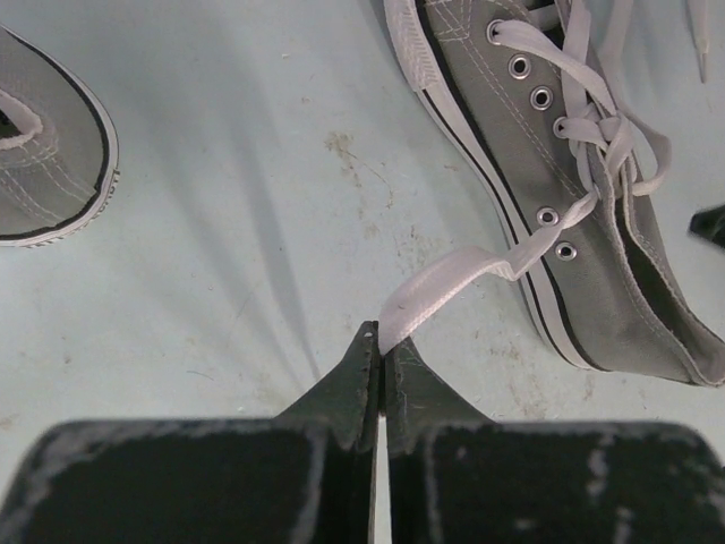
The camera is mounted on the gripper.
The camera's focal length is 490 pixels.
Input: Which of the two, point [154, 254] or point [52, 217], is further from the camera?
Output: Of point [154, 254] and point [52, 217], the one farther from the camera is point [154, 254].
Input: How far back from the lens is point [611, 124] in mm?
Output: Looking through the camera, point [611, 124] is about 184 mm away.
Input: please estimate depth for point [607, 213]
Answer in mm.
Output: Point [607, 213] lies at roughly 189 mm from the camera.
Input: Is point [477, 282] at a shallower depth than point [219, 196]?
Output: No.
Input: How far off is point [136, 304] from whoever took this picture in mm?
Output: From the lens, point [136, 304] is about 198 mm away.
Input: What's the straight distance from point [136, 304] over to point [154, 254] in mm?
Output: The segment joining point [136, 304] and point [154, 254] has a length of 21 mm.
